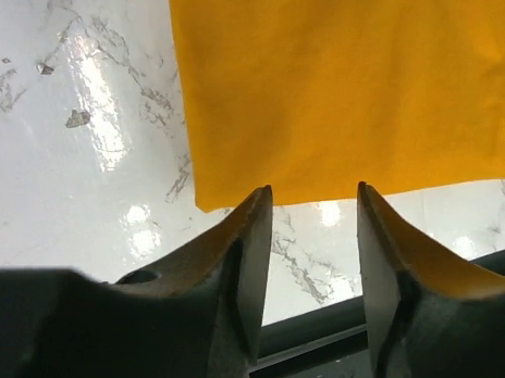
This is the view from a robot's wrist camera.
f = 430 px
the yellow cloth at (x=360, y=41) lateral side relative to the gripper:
right
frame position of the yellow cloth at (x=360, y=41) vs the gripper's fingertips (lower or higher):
higher
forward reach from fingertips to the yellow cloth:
0.09m
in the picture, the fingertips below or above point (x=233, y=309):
above
